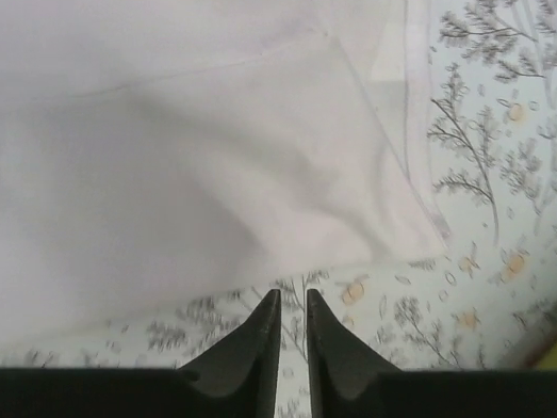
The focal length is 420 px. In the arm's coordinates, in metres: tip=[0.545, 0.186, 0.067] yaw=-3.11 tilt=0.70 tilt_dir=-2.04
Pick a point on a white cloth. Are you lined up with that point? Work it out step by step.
White cloth: at (166, 143)
Where the gripper would land if lowered vertically: (251, 256)
Error right in the picture ≈ -0.034 m
Error up in the picture ≈ 0.053 m
Picture right, in the arm's axes = (cos(yaw), sin(yaw)) = (cos(-3.11), sin(-3.11)) = (-1.000, -0.032)
Picture up, in the arm's axes = (-sin(yaw), cos(yaw)) = (0.032, -1.000)
Move = error right × picture right + error up × picture up = -0.034 × (-1.000, -0.032) + 0.053 × (0.032, -1.000) = (0.036, -0.052) m
New position = tip + move = (0.545, 0.186) + (0.036, -0.052) = (0.581, 0.134) m
Length of the move = √(0.036² + (-0.052)²) = 0.063 m
Lined up (within 0.02 m)? 0.063 ≥ 0.02, so no
